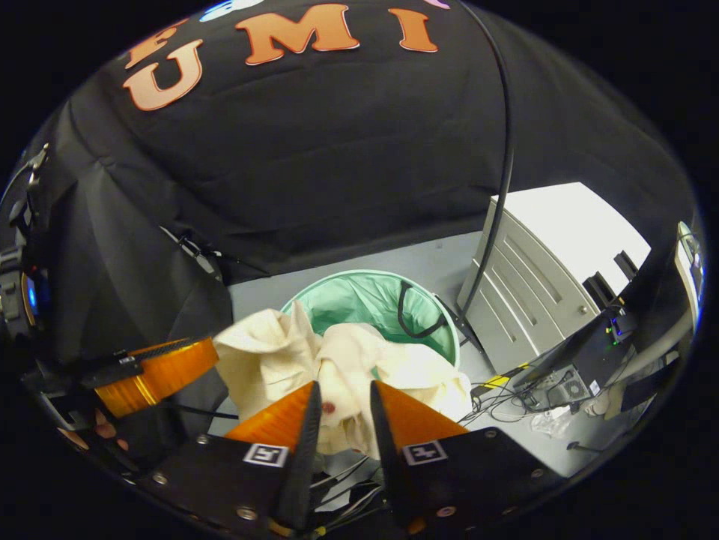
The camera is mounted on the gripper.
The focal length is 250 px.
viewer distance to point [157, 217] - 66.7 centimetres
point [443, 250] depth from viewpoint - 110.7 centimetres
point [347, 207] z-depth - 92.8 centimetres
which nearer point [452, 170] vs point [458, 272] - point [452, 170]
point-to-point distance point [443, 250]–point [458, 272] - 15.1 centimetres
